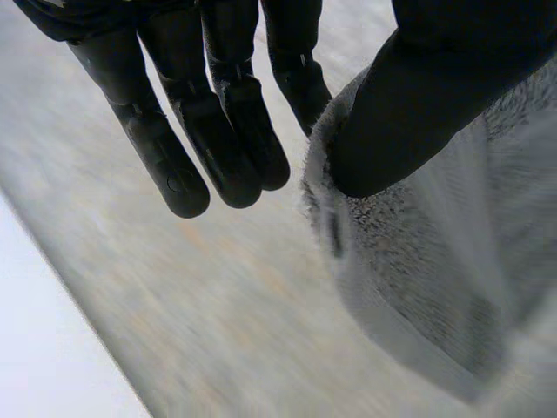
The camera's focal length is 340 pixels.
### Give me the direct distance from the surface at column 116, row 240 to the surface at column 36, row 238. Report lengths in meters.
0.171 m

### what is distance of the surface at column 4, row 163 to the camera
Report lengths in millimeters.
701 mm

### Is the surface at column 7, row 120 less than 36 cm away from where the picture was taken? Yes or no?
no

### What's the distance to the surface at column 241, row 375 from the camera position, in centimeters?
49.6 cm

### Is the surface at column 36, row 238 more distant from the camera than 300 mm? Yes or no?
yes

